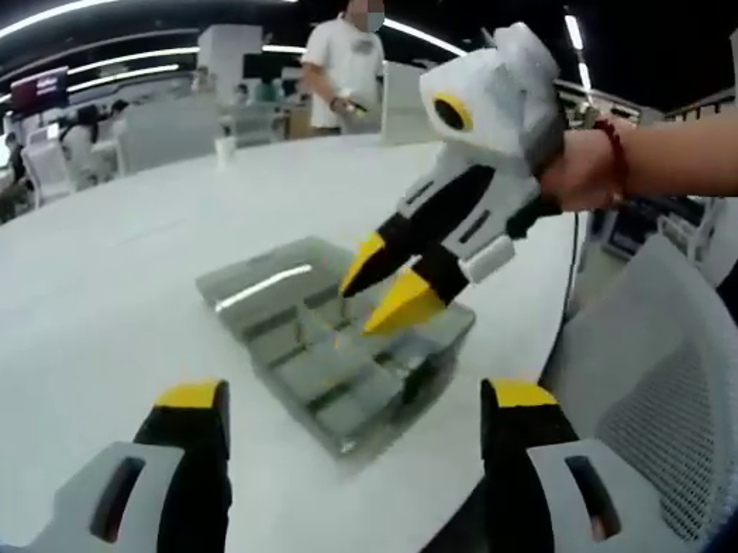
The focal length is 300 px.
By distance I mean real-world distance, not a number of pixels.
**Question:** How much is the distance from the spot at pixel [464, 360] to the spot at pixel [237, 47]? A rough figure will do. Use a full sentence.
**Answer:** The actual distance between the spot at pixel [464, 360] and the spot at pixel [237, 47] is close to 536cm.

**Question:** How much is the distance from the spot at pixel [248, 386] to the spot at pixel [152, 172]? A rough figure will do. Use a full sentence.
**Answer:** The actual distance between the spot at pixel [248, 386] and the spot at pixel [152, 172] is close to 95cm.

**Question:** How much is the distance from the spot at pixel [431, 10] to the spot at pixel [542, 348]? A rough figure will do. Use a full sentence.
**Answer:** The actual distance between the spot at pixel [431, 10] and the spot at pixel [542, 348] is close to 544cm.

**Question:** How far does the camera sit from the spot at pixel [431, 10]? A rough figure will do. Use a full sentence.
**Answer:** Looking through the camera, the spot at pixel [431, 10] is about 337cm away.

